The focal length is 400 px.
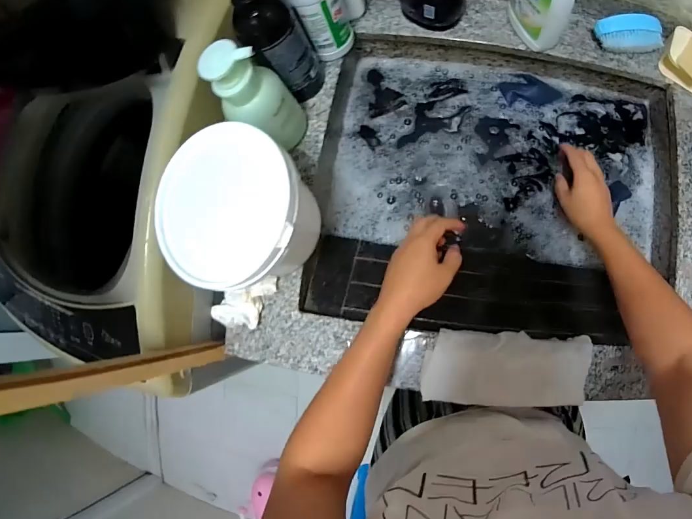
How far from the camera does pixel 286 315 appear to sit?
51.8 cm

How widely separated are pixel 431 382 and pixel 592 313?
0.295 metres

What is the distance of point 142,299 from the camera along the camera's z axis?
43.0cm

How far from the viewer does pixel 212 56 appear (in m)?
0.348

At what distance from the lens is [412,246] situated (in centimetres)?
43.4

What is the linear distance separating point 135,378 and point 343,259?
32.8 cm

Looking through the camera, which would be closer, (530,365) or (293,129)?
(530,365)

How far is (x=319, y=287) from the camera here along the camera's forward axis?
557 millimetres

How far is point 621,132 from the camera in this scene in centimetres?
51.5

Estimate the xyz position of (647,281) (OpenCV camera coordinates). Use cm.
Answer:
(30.4, 2.8, 32.8)

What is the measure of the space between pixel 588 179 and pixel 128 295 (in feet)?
1.936

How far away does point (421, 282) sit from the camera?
0.406 meters

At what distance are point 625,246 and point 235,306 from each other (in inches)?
19.32

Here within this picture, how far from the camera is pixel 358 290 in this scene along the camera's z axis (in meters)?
0.557

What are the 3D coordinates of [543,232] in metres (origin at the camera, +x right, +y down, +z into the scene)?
(0.281, -0.037, 0.528)

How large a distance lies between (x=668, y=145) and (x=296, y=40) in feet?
1.783

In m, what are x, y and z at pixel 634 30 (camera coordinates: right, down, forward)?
(0.377, -0.320, 0.380)

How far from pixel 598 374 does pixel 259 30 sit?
0.572m

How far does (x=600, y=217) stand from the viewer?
0.408m
